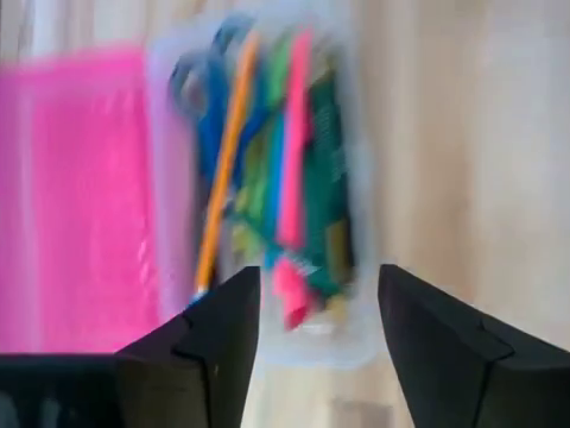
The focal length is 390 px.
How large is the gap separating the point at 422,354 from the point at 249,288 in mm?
40

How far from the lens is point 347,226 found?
0.755 feet

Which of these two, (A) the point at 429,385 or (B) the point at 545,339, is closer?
(A) the point at 429,385

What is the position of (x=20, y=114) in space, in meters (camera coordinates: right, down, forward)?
(-0.206, -0.077, 0.299)

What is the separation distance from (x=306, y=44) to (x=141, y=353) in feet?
0.726

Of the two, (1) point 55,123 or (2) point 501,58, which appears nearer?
(2) point 501,58

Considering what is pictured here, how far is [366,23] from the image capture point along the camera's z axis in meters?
0.238

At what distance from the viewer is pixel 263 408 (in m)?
0.252

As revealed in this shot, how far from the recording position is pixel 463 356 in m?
0.063

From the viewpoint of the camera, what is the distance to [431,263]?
222mm

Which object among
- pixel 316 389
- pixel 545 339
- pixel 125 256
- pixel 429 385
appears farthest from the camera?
pixel 125 256

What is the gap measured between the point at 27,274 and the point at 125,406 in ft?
1.053

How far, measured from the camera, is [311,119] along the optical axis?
23.0 centimetres

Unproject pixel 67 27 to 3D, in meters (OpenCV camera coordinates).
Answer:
(-0.180, -0.153, 0.317)

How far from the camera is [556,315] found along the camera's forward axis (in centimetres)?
20.1

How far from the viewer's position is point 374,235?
0.763 ft

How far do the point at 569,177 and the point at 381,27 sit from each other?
5.35 inches

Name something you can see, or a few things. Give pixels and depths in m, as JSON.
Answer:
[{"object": "pink pen", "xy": [292, 296], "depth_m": 0.231}]
